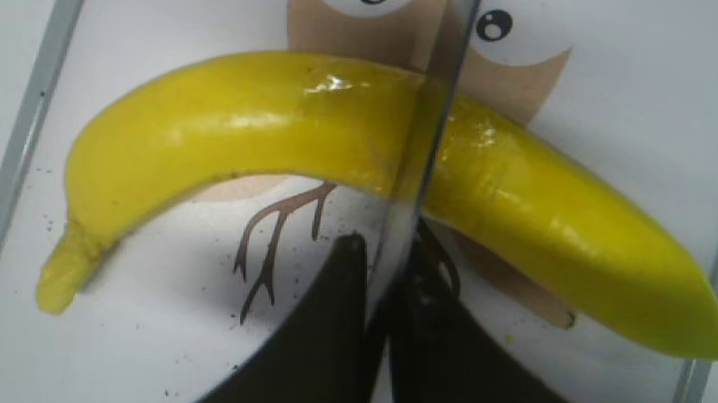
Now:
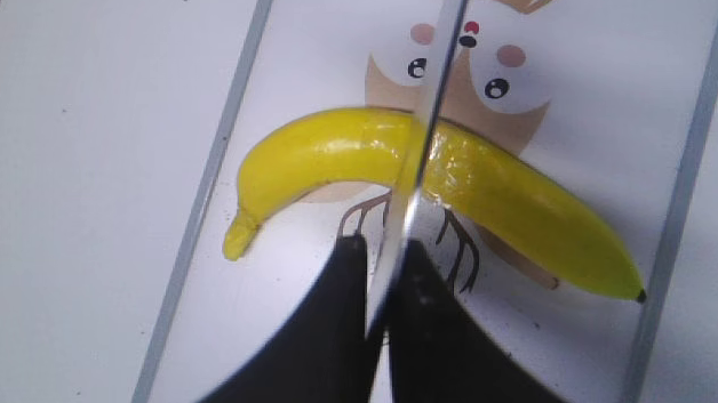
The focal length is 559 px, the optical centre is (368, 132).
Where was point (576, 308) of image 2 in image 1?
[599, 356]
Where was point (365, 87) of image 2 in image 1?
[287, 18]
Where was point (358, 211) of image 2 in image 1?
[273, 215]
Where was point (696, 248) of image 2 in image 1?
out of view
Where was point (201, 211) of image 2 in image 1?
[3, 219]
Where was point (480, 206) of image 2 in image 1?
[484, 218]
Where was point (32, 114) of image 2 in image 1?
out of view
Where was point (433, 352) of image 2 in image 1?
on the gripper
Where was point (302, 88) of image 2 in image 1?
[179, 14]
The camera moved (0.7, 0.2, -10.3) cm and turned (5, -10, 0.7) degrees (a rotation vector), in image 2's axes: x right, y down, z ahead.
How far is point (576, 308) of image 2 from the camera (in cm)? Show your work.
Match in image 1: (599, 356)
Lens distortion: small
With the camera's turn undone = (599, 356) rotated by (-5, 10, -0.7) degrees = (741, 437)
Parallax in x = 741 - 576 = 165 px
Pixels from centre = 741 - 368 = 373 px
Depth = (focal length * move right - pixels from centre * move ahead) / parallax = (559 * 0.7 - 373 * (-10.3)) / 165 = (391.3 - (-3841.9)) / 165 = 4233.2 / 165 = 25.7 cm
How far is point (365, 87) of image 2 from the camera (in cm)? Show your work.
Match in image 1: (287, 18)
Lens distortion: small
With the camera's turn undone = (287, 18) rotated by (-5, 10, -0.7) degrees = (385, 69)
Parallax in x = 385 - 365 = 20 px
Pixels from centre = 385 - 368 = 17 px
Depth = (focal length * move right - pixels from centre * move ahead) / parallax = (559 * 0.7 - 17 * (-10.3)) / 20 = (391.3 - (-175.1)) / 20 = 566.4 / 20 = 28.3 cm
